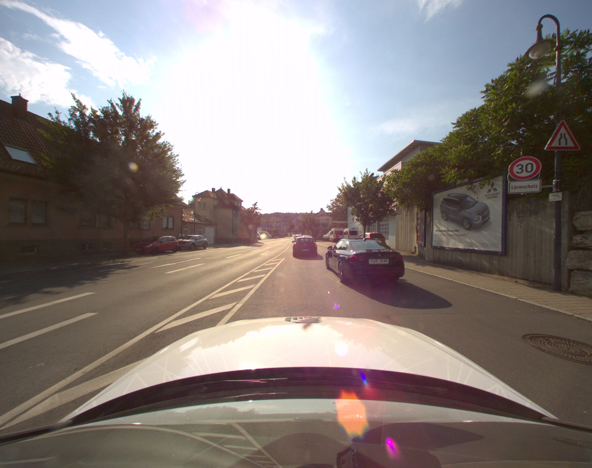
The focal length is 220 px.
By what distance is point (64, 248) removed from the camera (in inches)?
581

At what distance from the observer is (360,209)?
60.0 feet

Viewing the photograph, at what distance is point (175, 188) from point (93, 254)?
7.47 m

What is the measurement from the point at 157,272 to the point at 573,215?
541 inches

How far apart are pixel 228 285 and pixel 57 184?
15.8 m

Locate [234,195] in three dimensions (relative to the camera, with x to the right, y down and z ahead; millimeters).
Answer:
(-13497, -7581, 45875)

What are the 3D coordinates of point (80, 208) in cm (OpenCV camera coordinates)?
(-1299, -141, 1309)

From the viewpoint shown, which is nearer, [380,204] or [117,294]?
[117,294]

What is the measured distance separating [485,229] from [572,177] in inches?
98.7

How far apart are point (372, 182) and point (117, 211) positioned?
2139cm

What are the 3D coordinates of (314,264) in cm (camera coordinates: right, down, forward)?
(74, 163, 1169)

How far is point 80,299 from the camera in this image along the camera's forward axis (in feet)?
17.6

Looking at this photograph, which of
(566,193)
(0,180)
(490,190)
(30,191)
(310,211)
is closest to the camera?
(566,193)

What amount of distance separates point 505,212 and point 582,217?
187cm

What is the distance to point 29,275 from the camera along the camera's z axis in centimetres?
919

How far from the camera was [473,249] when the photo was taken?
27.8 feet

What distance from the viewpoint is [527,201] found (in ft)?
21.7

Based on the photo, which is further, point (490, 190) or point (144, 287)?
point (490, 190)

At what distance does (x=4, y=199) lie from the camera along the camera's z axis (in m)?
12.0

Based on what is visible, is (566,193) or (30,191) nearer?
(566,193)

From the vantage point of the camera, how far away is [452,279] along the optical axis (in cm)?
702

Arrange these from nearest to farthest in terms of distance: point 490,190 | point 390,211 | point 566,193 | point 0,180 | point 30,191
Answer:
1. point 566,193
2. point 490,190
3. point 0,180
4. point 30,191
5. point 390,211

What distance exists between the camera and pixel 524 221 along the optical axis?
6711mm
